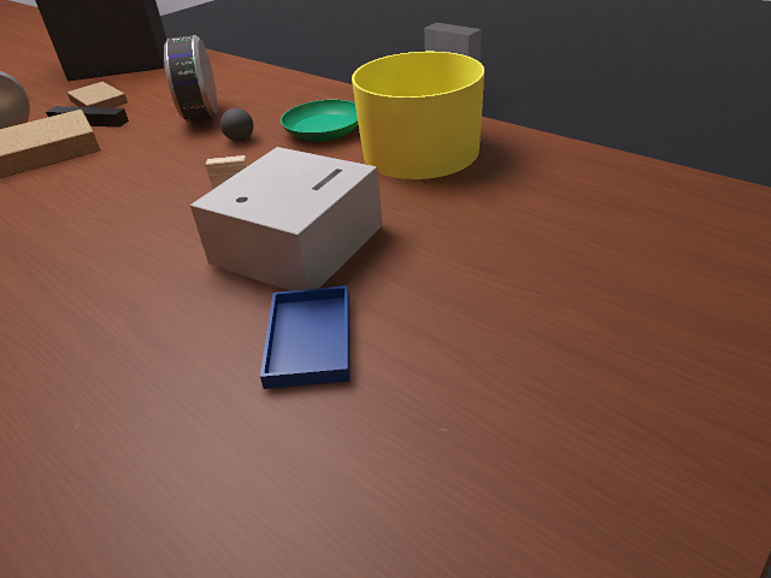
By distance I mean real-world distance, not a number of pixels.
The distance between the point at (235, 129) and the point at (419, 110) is 20.8 centimeters.
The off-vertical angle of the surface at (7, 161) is 1°.
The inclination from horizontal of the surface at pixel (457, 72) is 88°.
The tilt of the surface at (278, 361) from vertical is 90°.
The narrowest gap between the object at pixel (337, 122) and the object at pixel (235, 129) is 2.8 centimeters.
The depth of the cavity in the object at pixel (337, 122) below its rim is 1.2 centimeters.
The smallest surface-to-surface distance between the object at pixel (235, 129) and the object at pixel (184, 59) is 3.4 centimeters.
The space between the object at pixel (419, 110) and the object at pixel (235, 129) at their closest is 11.9 centimeters.
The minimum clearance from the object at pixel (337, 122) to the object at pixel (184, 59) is 8.1 centimeters.
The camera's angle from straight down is 52°.
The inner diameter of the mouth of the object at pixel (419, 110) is 11.0 centimeters.
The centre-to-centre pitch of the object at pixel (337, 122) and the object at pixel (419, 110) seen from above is 11.6 centimeters.
